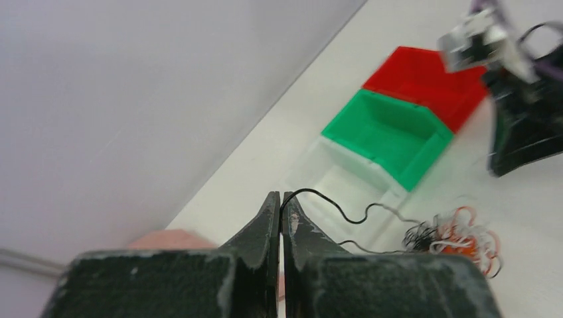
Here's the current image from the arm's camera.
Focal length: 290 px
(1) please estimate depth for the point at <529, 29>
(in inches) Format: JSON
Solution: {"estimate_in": 20.4}
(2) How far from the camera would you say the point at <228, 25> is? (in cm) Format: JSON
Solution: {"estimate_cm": 66.6}
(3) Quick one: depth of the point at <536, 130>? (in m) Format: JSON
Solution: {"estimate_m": 0.276}
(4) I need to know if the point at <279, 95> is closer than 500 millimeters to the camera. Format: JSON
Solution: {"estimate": false}
